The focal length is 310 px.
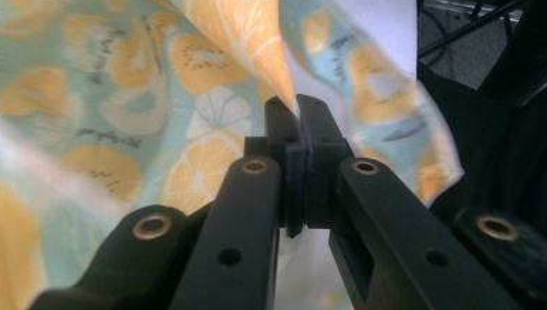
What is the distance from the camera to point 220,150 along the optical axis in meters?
0.165

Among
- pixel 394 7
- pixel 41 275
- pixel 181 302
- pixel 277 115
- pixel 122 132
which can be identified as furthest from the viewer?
pixel 394 7

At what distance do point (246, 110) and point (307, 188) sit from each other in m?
0.093

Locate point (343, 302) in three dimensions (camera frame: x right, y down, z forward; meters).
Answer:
(0.035, 0.075, 0.158)

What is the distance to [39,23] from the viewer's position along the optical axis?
0.177 m

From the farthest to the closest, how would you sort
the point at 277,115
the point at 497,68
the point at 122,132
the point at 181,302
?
the point at 497,68 > the point at 122,132 > the point at 277,115 > the point at 181,302

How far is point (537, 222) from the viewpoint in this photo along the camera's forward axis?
26.4cm

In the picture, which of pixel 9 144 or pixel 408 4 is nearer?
pixel 9 144

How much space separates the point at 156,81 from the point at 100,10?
60 mm

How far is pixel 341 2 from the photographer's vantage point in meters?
0.241

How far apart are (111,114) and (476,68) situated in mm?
1042

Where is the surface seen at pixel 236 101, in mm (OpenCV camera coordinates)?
(-21, -30, 173)

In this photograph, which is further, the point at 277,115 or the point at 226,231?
the point at 277,115

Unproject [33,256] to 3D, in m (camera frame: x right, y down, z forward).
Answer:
(-0.111, 0.047, 0.141)

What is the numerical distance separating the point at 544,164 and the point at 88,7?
1.260 ft

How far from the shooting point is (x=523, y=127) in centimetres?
30.4

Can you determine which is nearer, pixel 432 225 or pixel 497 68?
pixel 432 225

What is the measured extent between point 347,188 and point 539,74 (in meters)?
0.433

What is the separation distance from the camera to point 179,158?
0.164 meters

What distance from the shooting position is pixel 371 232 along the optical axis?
63 mm

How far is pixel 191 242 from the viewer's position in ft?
0.215

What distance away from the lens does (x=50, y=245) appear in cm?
14.4

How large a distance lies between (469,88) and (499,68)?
0.101m
